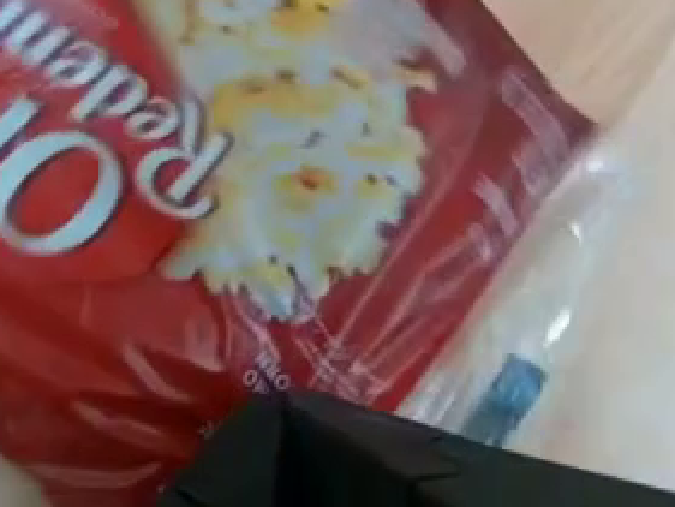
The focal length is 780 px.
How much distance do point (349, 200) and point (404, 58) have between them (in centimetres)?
2.8

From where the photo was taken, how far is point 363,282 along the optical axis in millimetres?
118

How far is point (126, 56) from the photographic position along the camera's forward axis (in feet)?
0.354

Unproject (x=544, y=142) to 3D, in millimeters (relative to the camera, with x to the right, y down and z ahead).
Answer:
(35, -19, 144)

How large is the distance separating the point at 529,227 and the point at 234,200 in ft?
0.188

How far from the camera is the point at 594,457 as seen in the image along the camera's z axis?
14.9 cm

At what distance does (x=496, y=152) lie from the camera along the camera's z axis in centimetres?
13.7

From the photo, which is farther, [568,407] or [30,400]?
[568,407]

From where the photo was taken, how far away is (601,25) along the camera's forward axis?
0.177 metres

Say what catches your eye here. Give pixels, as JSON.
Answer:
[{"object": "clear seal", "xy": [241, 388]}]

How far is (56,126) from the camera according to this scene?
0.330 feet

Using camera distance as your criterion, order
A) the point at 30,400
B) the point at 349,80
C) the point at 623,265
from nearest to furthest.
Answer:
1. the point at 30,400
2. the point at 349,80
3. the point at 623,265

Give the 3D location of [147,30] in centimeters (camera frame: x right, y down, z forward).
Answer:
(-2.7, -3.2, 11.1)

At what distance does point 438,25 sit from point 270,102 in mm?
36

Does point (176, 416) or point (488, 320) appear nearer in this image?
point (176, 416)

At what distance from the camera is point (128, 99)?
106mm

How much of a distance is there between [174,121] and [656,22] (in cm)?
12.3

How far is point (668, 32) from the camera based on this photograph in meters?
0.187
